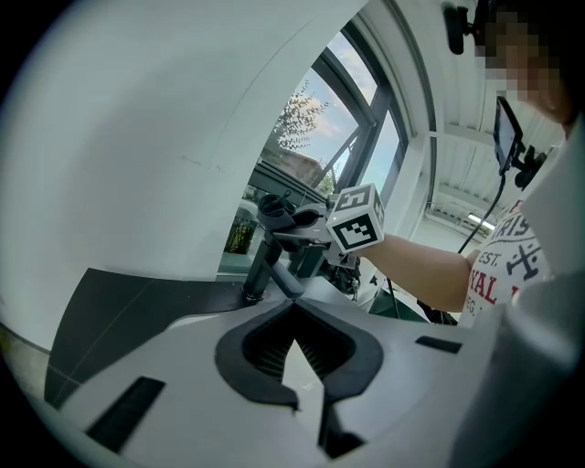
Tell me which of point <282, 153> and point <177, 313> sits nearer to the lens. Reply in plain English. It looks like point <177, 313> is nearer.
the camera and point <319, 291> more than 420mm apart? Yes
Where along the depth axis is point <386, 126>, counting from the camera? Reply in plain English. I'd say 1076mm.
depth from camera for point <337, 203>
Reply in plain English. Estimated at 211mm.
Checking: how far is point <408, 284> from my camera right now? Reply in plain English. I'd say 202mm.
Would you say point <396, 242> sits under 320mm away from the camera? Yes
